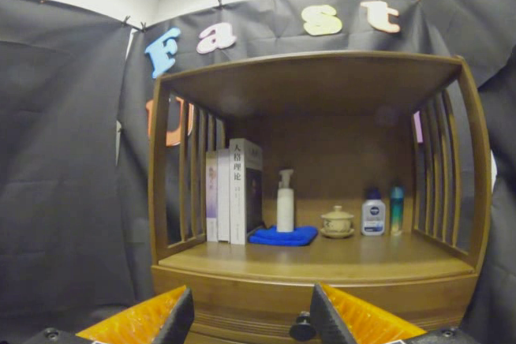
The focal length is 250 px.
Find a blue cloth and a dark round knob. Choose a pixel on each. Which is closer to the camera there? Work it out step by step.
Blue cloth: pixel (266, 235), depth: about 57.0 cm
Dark round knob: pixel (301, 332), depth: about 28.7 cm
Depths: 28.7 < 57.0
Closer: dark round knob
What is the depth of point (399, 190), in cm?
57.2
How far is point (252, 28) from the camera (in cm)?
111.7
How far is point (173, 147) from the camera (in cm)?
112.2
